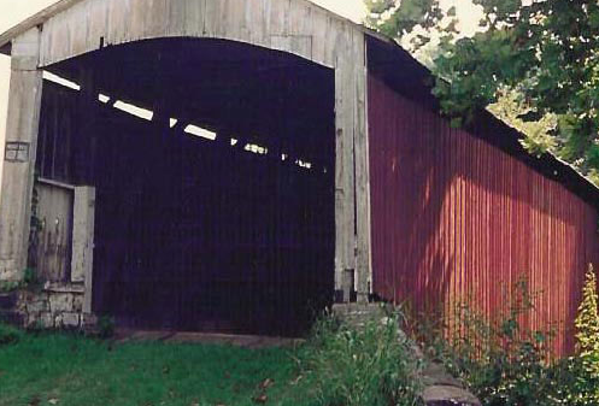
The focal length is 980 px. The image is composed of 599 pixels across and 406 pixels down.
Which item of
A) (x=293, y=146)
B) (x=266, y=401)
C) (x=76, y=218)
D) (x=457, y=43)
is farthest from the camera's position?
(x=293, y=146)

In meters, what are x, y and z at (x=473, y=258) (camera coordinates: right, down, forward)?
(2.43, 0.77, 13.72)

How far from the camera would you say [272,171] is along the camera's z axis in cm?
1489

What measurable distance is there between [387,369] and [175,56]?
279 inches

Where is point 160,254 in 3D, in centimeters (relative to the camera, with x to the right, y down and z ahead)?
(-203, 76, 1444)

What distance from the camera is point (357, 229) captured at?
10.9 meters

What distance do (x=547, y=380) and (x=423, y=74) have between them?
4.20 metres

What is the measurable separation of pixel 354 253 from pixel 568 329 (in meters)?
7.63

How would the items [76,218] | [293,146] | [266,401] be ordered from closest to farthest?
[266,401]
[76,218]
[293,146]

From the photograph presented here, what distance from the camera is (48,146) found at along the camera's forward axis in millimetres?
12750

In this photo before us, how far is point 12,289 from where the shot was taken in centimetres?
1203

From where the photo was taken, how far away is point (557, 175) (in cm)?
1683

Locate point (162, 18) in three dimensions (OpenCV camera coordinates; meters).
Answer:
(-1.65, -2.21, 11.84)

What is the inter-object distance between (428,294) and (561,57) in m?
3.59

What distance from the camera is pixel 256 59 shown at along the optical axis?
45.2 feet

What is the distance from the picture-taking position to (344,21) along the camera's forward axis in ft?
36.4

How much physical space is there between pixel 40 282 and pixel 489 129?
21.4 feet

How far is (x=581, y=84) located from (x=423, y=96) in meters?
2.61

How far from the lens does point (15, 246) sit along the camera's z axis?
478 inches

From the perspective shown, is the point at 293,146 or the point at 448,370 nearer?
the point at 448,370

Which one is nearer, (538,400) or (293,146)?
(538,400)

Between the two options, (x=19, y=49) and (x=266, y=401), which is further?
(x=19, y=49)

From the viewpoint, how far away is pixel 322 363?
28.9 feet
